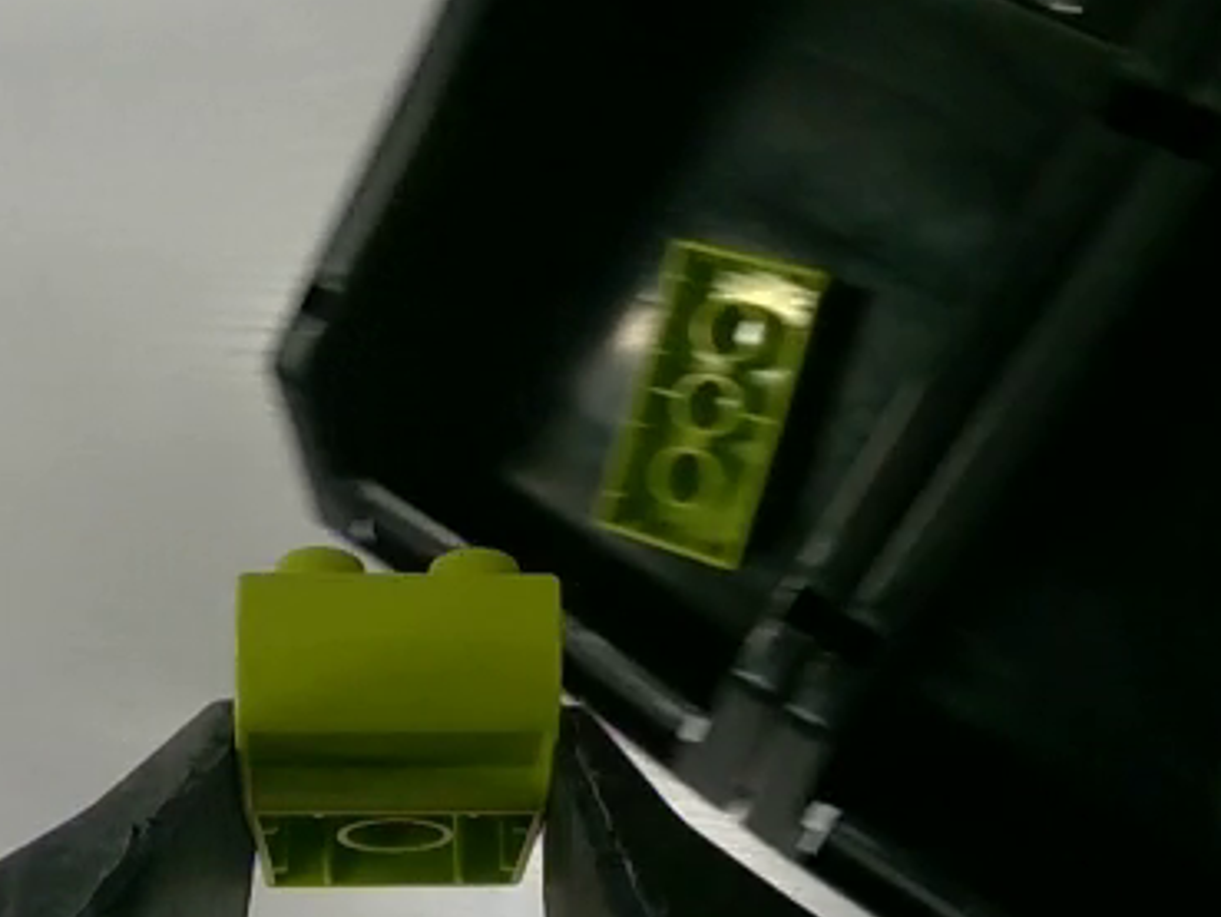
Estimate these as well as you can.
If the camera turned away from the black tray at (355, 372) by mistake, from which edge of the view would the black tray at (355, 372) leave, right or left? left
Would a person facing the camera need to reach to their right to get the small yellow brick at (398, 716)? yes
